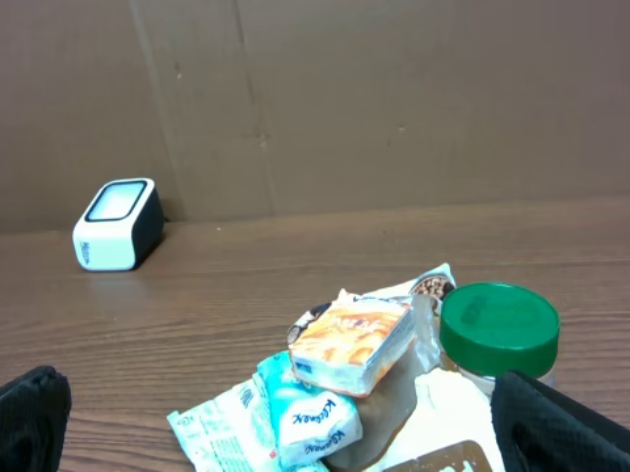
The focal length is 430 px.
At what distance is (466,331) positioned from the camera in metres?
0.250

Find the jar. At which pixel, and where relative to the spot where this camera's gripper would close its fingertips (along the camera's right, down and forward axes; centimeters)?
(498, 327), offset (11.0, 1.8, 15.5)

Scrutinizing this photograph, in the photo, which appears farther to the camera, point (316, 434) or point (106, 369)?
point (106, 369)

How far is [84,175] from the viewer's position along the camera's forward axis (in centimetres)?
66.9

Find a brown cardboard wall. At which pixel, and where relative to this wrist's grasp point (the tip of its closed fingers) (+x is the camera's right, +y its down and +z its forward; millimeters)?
(399,91), offset (113, -219, 454)

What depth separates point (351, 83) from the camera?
0.552 metres

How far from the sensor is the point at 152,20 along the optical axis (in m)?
0.546

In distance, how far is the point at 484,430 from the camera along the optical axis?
0.221m

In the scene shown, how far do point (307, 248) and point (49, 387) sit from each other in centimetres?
45.7

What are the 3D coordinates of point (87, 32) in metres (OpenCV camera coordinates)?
(-0.315, -0.283, 0.565)

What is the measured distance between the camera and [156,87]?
23.09 inches

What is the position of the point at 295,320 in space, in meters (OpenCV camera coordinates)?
(-0.019, 0.082, 0.411)

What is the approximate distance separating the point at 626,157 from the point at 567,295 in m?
0.271

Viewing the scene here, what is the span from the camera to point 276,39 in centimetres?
54.0

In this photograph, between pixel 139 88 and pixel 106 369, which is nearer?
pixel 106 369

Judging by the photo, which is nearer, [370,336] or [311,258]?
[370,336]

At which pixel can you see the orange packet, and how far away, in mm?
(352, 344), 243 mm

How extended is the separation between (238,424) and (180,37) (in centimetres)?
49.1

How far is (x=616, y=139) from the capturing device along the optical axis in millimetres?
545

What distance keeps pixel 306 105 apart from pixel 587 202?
38.0 centimetres

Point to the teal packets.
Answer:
(265, 420)
